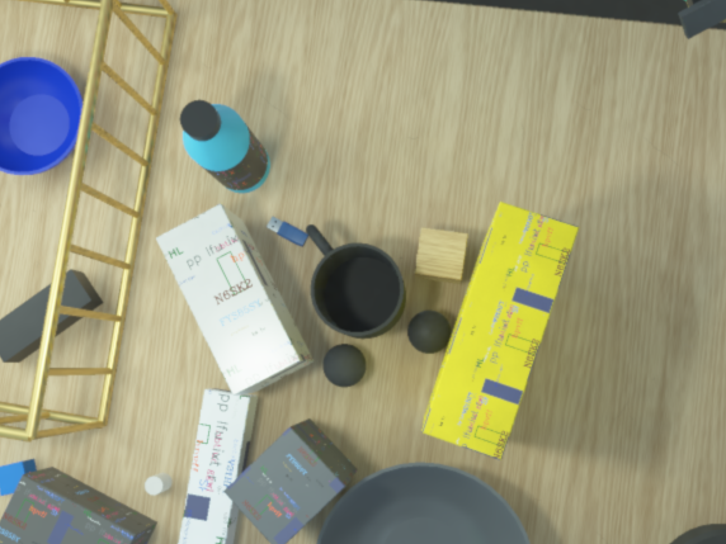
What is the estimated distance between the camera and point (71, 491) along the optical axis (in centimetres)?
82.7

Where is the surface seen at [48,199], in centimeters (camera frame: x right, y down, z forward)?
(-30.8, -7.1, 90.1)

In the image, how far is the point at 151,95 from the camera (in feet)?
2.966

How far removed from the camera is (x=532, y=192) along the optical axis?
86.7 cm

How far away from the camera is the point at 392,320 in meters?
0.791

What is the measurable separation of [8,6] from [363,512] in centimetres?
60.7

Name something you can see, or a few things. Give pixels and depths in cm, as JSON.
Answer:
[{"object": "bowl", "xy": [24, 116], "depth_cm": 90.7}, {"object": "mug", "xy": [357, 288], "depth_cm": 86.6}, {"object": "block", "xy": [441, 255], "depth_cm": 82.5}]

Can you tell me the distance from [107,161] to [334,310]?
267 mm

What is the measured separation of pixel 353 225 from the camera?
0.876m

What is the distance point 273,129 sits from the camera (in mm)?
891

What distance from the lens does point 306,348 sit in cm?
85.9

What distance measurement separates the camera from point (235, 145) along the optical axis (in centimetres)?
76.1

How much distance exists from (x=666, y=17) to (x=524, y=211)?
539 millimetres

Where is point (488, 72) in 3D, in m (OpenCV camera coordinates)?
(0.118, -0.188, 0.882)

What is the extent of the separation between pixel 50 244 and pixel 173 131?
163mm
